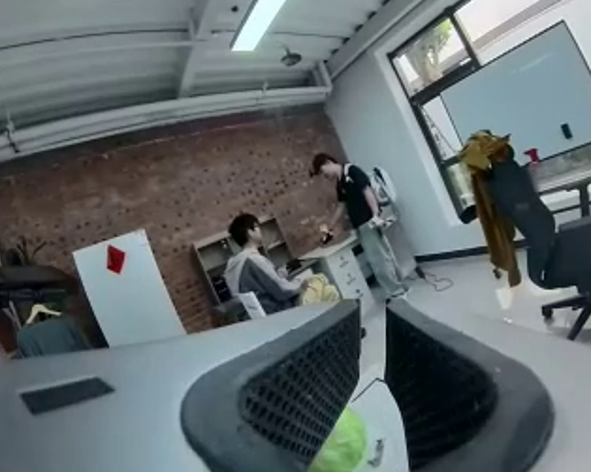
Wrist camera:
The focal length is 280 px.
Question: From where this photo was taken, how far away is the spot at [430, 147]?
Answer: 287 cm

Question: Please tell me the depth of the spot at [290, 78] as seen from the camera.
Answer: 334 cm

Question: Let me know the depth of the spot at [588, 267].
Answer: 84 cm

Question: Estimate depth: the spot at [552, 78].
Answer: 120 cm

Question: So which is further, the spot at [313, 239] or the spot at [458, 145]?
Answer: the spot at [313, 239]

